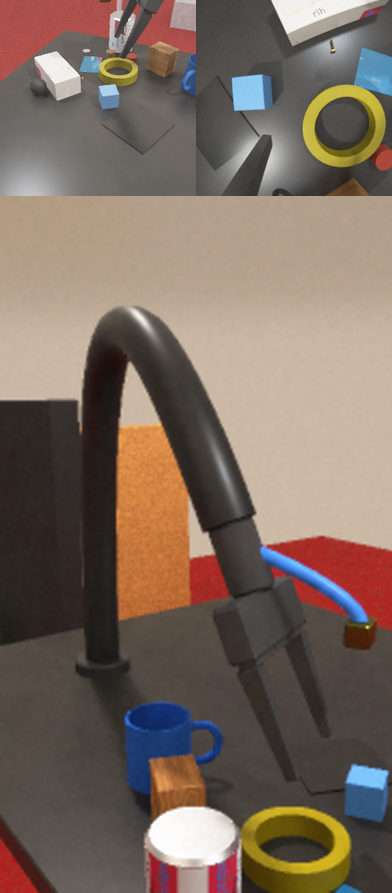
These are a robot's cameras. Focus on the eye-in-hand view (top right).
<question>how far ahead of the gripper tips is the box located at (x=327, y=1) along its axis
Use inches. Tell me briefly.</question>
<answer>Close to 4 inches.</answer>
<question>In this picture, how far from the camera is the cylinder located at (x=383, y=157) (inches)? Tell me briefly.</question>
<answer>Close to 7 inches.</answer>
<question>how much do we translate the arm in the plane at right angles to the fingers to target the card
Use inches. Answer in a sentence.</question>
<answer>Move 3 inches to the right and 1 inch up to align with the card.</answer>
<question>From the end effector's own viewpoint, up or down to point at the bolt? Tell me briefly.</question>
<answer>Up, toward the bolt.</answer>
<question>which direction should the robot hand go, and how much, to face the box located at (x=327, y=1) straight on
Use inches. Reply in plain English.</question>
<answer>0 inches to the left and 4 inches up, then it's aligned.</answer>
